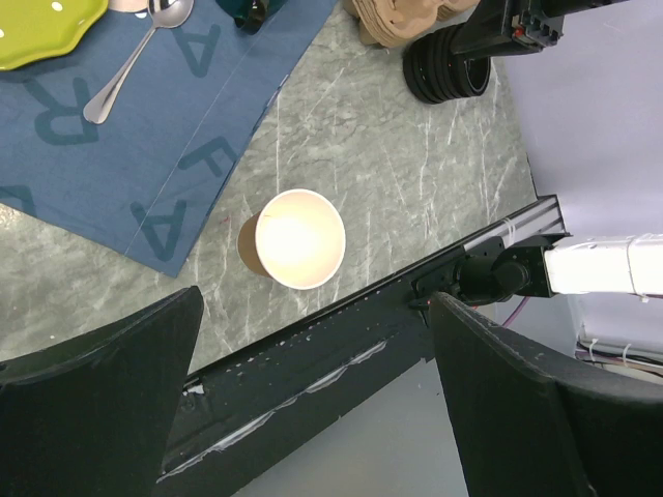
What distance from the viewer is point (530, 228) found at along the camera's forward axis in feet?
2.283

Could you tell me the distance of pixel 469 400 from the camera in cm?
10.7

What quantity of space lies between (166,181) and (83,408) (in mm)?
334

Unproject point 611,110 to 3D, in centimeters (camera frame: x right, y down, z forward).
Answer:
(43.2, -21.6, 61.6)

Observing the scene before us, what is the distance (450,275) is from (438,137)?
0.660 ft

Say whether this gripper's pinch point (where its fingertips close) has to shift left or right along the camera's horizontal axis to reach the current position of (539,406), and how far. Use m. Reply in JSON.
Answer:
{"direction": "right", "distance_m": 0.043}

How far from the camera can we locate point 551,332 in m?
0.717

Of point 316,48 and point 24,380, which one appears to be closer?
point 24,380

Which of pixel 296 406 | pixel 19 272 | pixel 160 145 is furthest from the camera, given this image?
pixel 296 406

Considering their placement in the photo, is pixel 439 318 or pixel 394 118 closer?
pixel 439 318

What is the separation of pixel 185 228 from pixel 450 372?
1.061 feet

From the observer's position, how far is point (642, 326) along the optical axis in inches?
27.08

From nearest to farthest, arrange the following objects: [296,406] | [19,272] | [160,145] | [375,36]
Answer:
[19,272] < [160,145] < [296,406] < [375,36]

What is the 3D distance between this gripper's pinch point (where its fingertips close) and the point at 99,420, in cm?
7.9

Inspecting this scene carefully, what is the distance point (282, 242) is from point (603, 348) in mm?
656

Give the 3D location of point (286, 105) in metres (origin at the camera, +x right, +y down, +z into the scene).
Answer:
(-0.049, -0.165, 0.457)

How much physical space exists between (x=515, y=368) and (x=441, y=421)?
0.540m

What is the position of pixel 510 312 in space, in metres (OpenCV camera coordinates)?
(0.292, 0.099, 0.654)

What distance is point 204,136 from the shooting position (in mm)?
402

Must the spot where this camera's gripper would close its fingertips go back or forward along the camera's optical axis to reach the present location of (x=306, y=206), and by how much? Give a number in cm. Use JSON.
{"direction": "forward", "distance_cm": 23.7}

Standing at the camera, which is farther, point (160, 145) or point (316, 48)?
point (316, 48)

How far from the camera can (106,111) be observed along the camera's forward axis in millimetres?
356

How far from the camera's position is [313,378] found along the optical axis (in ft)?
1.505

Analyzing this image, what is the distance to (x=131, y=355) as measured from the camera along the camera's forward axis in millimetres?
98

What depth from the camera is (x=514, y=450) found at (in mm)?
81

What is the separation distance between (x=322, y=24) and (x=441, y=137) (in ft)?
0.750

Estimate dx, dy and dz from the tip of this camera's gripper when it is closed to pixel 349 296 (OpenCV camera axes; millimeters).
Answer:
(30, 38, 350)
